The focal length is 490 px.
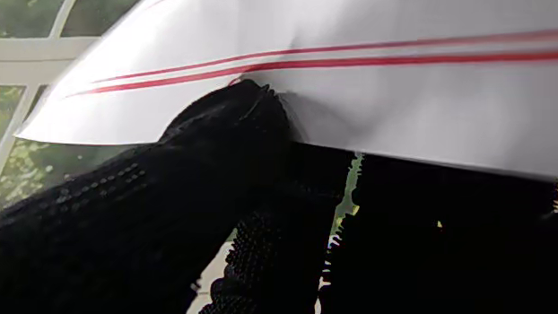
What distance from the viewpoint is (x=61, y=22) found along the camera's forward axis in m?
0.604

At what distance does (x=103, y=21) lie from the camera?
60.2cm

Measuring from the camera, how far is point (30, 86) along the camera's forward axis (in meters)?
0.547

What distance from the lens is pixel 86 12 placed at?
0.613 m

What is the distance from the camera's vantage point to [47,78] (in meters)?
0.553

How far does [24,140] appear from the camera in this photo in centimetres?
50.7
